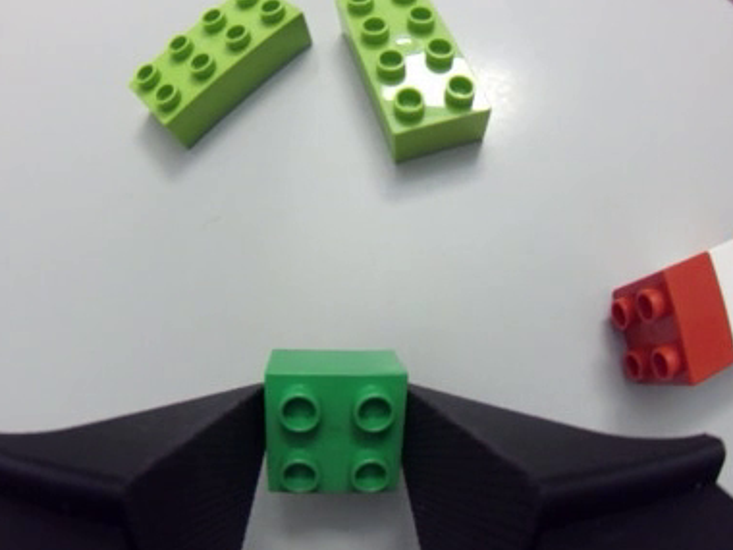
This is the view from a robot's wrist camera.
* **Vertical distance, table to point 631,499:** 85 mm
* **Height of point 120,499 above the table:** 92 mm
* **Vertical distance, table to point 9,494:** 95 mm
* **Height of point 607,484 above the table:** 85 mm
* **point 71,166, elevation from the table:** 0 mm
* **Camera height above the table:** 128 mm
